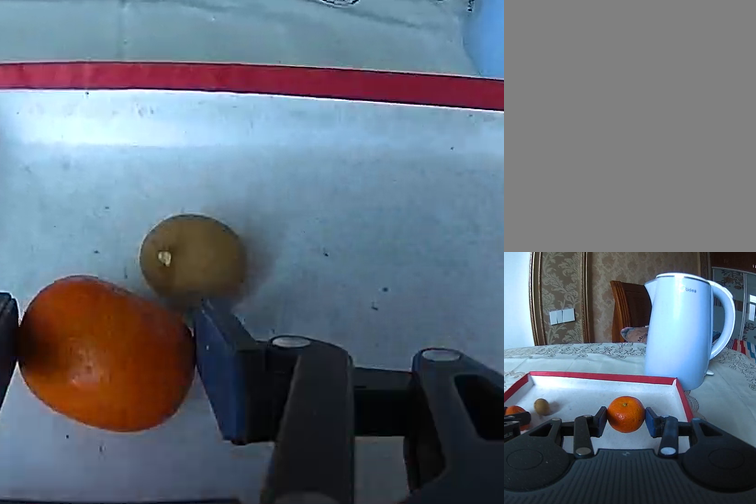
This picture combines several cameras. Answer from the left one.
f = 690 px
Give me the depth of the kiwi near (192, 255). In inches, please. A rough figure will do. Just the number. 8
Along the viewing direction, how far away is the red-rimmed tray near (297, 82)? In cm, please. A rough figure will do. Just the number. 27
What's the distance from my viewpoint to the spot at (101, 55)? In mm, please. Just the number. 330
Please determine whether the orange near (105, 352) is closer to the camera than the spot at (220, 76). yes
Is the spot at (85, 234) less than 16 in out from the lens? yes
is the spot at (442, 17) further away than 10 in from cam yes
